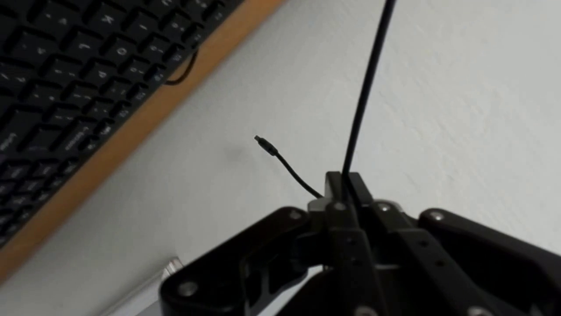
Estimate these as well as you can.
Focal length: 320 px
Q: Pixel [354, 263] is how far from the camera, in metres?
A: About 0.088 metres from the camera.
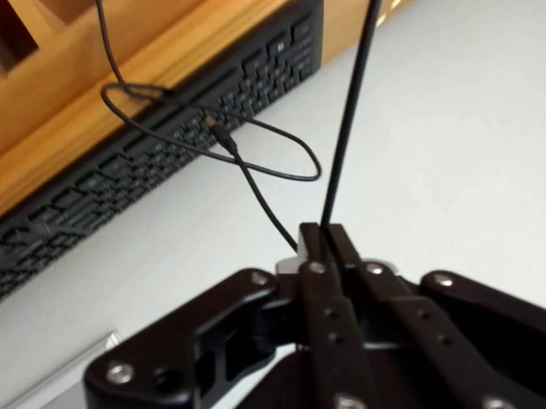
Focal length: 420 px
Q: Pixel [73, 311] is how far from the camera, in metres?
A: About 0.555 metres from the camera.
